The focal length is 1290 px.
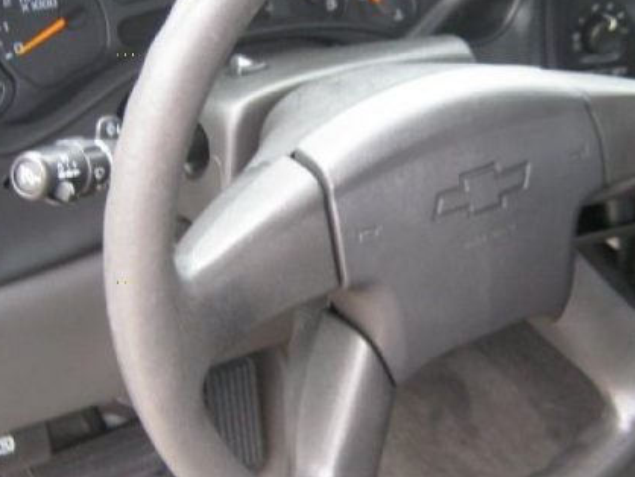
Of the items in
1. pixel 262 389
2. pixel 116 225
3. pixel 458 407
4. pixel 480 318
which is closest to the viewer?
pixel 116 225

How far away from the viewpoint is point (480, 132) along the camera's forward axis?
0.96 meters

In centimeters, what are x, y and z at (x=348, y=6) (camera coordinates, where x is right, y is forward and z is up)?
(3, 130, 23)

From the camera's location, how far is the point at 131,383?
88 cm

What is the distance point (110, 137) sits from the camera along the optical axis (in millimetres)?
1150

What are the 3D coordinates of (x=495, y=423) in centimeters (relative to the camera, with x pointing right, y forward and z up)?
(27, 192, -28)

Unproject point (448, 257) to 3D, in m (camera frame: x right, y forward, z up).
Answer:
(0.10, 0.96, -0.01)

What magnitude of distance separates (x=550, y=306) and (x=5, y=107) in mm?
514

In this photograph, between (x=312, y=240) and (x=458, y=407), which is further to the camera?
(x=458, y=407)

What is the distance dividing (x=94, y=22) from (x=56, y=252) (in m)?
0.21

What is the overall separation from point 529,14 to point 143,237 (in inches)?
27.3

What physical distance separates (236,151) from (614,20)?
58 centimetres

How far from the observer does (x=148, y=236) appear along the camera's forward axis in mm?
834

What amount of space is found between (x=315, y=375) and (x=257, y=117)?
0.73 feet

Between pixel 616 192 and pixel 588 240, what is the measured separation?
39cm

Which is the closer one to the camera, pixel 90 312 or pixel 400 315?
pixel 400 315

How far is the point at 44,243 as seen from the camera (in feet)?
3.91

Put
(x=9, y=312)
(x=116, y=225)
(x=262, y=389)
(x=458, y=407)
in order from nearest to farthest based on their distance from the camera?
1. (x=116, y=225)
2. (x=9, y=312)
3. (x=262, y=389)
4. (x=458, y=407)

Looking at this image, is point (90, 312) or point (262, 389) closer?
point (90, 312)

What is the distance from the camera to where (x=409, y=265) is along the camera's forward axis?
945mm

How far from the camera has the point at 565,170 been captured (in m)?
1.01

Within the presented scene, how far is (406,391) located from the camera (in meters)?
1.91

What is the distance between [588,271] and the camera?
110cm
